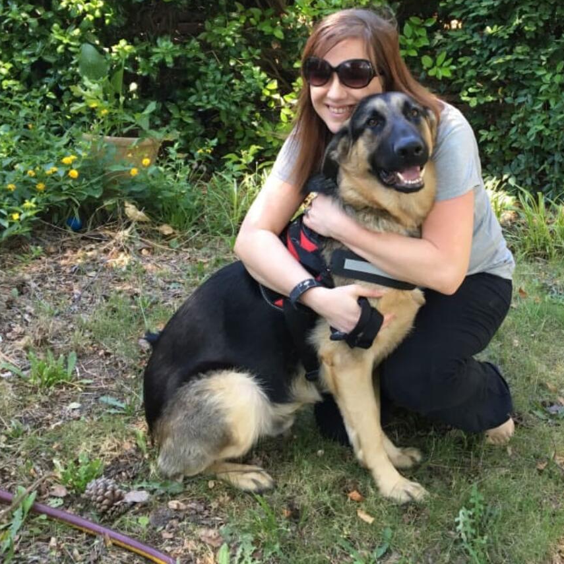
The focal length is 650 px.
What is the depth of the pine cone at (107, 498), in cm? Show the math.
Edge pixels: (92, 480), (120, 512)
Real span ≈ 15.6 cm
Span in pixels = √((120 - 92)² + (512 - 480)²) = 43 px
Distance = focal length × real span / span in pixels = 650 × 15.6 / 43 = 235.8 cm
